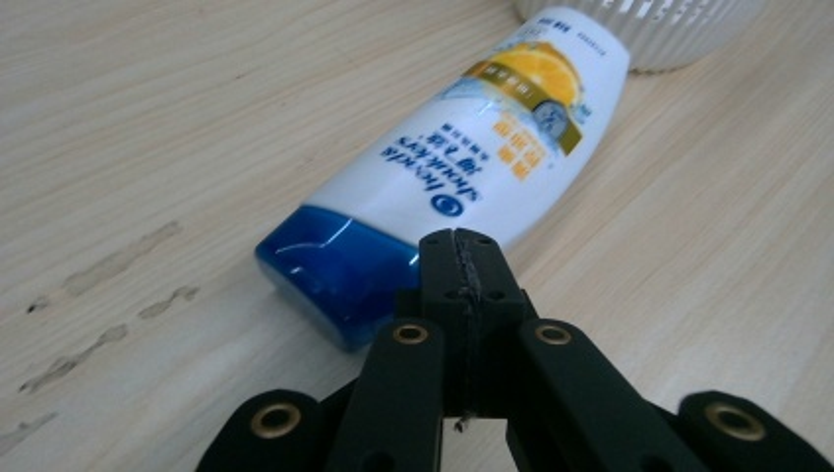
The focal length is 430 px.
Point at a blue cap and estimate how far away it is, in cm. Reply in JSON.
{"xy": [343, 262], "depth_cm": 12.0}
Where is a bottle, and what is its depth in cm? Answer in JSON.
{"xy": [476, 164], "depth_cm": 13.6}
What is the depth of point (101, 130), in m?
0.171
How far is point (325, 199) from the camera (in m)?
0.129
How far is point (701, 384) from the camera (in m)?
0.145
